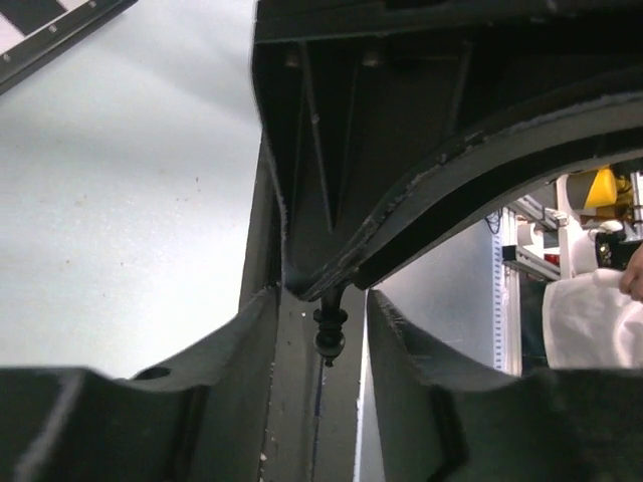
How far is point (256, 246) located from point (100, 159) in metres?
0.144

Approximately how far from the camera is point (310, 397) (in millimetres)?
379

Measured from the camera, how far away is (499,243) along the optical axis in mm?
742

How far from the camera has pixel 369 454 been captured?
42.7 centimetres

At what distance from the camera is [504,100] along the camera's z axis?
0.210ft

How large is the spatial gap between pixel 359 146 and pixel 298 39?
26mm

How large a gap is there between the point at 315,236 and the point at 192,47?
0.304 m

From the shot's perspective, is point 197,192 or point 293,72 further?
point 197,192

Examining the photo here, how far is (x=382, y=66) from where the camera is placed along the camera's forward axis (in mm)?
82

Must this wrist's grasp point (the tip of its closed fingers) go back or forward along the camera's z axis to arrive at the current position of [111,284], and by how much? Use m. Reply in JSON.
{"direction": "forward", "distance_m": 0.124}

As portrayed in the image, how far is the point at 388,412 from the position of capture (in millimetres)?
88

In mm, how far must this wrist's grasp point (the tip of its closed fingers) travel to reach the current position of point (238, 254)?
214

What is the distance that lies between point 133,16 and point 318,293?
30.3 cm

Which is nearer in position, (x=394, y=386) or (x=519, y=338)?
(x=394, y=386)

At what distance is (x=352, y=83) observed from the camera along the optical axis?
9.0 cm

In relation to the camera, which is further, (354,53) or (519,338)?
(519,338)

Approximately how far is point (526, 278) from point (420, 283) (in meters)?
0.425

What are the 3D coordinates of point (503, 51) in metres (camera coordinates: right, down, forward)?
(0.028, -0.030, 0.061)

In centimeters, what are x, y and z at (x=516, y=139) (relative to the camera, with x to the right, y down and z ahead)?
(3.2, -1.7, 6.4)

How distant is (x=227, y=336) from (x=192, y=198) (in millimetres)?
248

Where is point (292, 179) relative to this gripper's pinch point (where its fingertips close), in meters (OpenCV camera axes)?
(-0.008, -0.037, -0.034)

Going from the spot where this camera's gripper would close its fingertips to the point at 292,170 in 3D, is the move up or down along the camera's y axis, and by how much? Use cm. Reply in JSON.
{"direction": "up", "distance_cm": 3.9}

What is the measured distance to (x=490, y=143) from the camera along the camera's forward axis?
66 mm

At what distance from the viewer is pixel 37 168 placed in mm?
252

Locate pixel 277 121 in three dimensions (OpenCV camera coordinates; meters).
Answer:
(-0.013, -0.035, 0.110)

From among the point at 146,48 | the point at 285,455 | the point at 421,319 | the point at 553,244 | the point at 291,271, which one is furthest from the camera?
the point at 553,244

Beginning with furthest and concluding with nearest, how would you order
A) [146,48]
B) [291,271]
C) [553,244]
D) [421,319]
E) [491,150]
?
[553,244] > [421,319] > [146,48] > [291,271] > [491,150]
